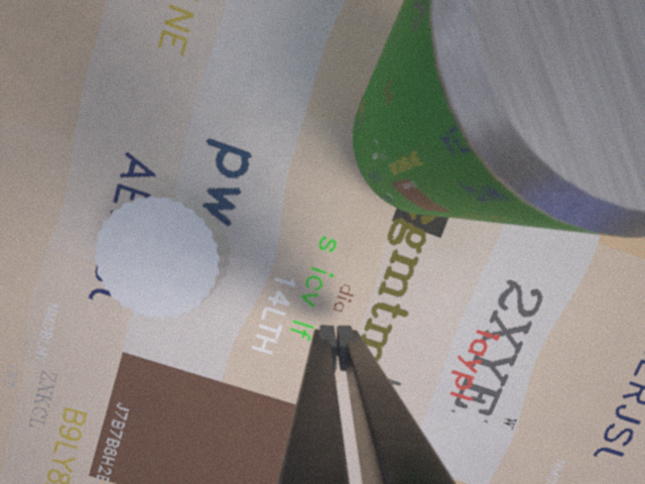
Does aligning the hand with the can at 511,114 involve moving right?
Yep
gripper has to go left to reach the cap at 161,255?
Yep
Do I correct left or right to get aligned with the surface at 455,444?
Right
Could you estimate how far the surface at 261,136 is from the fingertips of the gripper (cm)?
Approximately 10.2 centimetres
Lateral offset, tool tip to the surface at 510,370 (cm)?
Right: 9.8 centimetres
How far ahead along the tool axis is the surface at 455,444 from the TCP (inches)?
Approximately 0.8 inches
